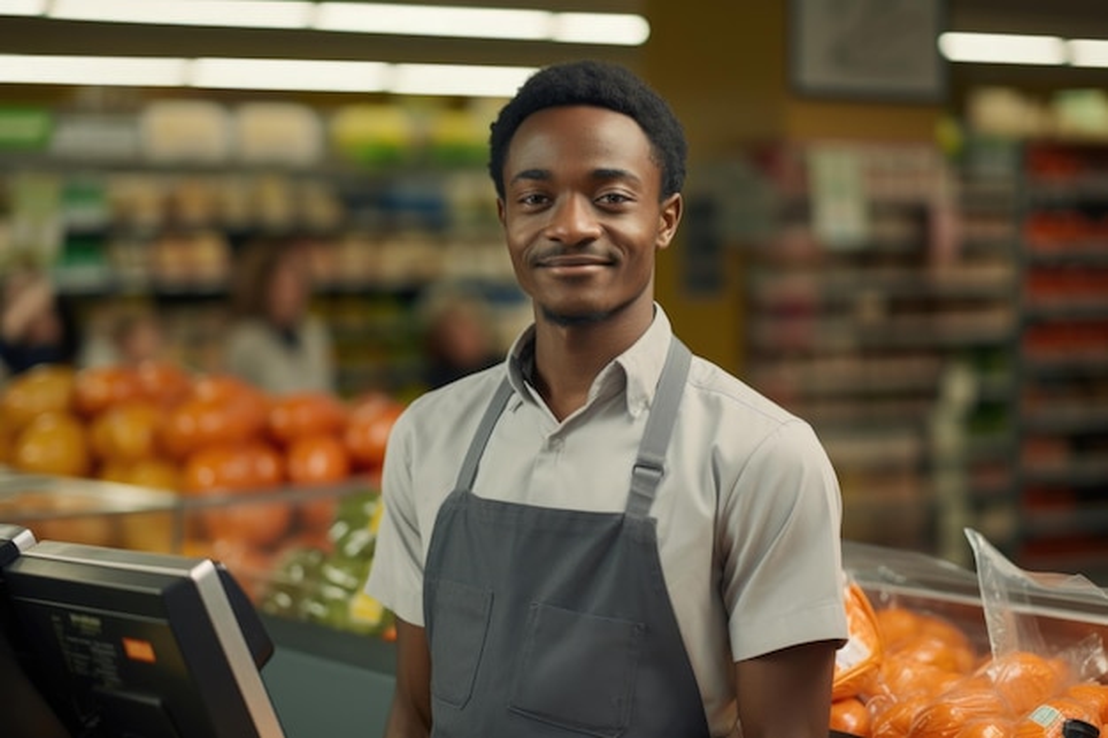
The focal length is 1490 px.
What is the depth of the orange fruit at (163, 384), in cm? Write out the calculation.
Endpoints: (137, 382), (191, 382)
Physical size ~ 14.8 cm
Apparent size = 191 - 137 = 54 px
Depth = focal length * physical size / apparent size = 1490 * 14.8 / 54 = 408.4 cm
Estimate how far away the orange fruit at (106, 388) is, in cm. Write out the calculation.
Endpoints: (72, 390), (140, 390)
Physical size ~ 17.9 cm
Apparent size = 140 - 72 = 68 px
Depth = focal length * physical size / apparent size = 1490 * 17.9 / 68 = 392.2 cm
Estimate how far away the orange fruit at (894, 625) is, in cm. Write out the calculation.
Endpoints: (892, 605), (892, 649)
Physical size ~ 6.6 cm
Apparent size = 649 - 605 = 44 px
Depth = focal length * physical size / apparent size = 1490 * 6.6 / 44 = 223.5 cm
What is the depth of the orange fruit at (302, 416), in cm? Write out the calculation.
Endpoints: (267, 424), (346, 408)
Physical size ~ 20.8 cm
Apparent size = sqrt((346 - 267)**2 + (424 - 408)**2) = 81 px
Depth = focal length * physical size / apparent size = 1490 * 20.8 / 81 = 382.6 cm
